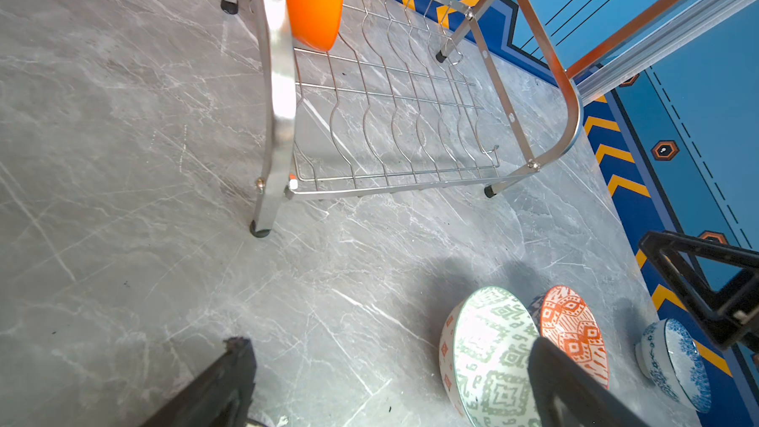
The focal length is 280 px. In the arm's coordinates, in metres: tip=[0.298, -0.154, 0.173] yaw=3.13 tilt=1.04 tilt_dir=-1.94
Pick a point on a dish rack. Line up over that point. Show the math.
Dish rack: pixel (386, 91)
Spot straight below the gripper: (282, 353)
Error right in the picture ≈ 0.085 m
Error up in the picture ≈ 0.291 m
Picture right, in the arm's axes = (cos(yaw), sin(yaw)) = (cos(3.13), sin(3.13)) = (-1.000, 0.012)
Picture up, in the arm's axes = (-sin(yaw), cos(yaw)) = (-0.012, -1.000)
Move = error right × picture right + error up × picture up = 0.085 × (-1.000, 0.012) + 0.291 × (-0.012, -1.000) = (-0.088, -0.290) m
Target = tip + move = (0.298, -0.154) + (-0.088, -0.290) = (0.210, -0.444) m
Distance to move = √((-0.088)² + (-0.290)²) = 0.303 m
Lined up to begin with (within 0.02 m)? 0.303 ≥ 0.02, so no
